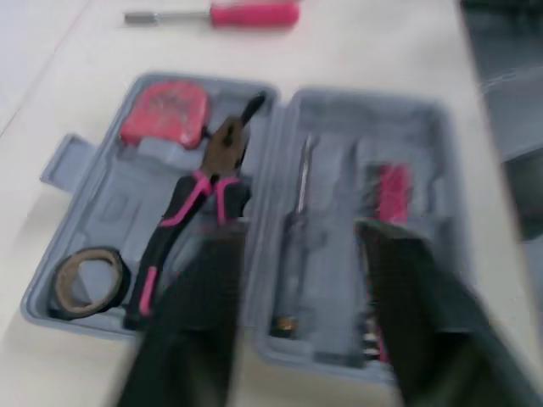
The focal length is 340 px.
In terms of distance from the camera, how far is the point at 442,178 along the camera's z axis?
0.748ft

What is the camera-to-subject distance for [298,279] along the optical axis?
0.20 m

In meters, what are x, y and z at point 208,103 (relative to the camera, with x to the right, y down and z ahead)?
(-0.049, -0.076, 0.260)

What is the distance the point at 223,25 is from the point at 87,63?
0.439 ft

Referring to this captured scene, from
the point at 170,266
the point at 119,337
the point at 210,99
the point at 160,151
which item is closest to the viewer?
the point at 119,337

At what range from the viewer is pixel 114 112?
0.912 ft

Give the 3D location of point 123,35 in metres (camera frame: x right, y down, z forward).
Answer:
(-0.147, -0.166, 0.330)

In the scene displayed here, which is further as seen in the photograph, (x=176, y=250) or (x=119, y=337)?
(x=176, y=250)

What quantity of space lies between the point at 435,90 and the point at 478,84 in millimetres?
44

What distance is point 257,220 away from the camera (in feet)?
0.69

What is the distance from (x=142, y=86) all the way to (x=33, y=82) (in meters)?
0.12

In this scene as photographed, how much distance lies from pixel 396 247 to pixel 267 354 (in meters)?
0.12

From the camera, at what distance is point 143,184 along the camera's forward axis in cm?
23.1

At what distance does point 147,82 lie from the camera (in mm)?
266

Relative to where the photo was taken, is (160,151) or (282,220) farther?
(160,151)

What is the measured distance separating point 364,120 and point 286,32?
0.458ft

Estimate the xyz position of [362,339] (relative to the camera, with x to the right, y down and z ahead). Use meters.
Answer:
(0.050, 0.075, 0.182)

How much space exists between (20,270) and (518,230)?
0.33 m

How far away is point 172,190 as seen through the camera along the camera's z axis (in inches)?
8.98

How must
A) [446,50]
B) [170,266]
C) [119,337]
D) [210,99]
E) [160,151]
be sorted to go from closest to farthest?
[119,337] → [170,266] → [160,151] → [210,99] → [446,50]

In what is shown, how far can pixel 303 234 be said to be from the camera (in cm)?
21.1

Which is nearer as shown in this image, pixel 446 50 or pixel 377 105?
pixel 377 105

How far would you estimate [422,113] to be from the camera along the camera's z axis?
10.09 inches
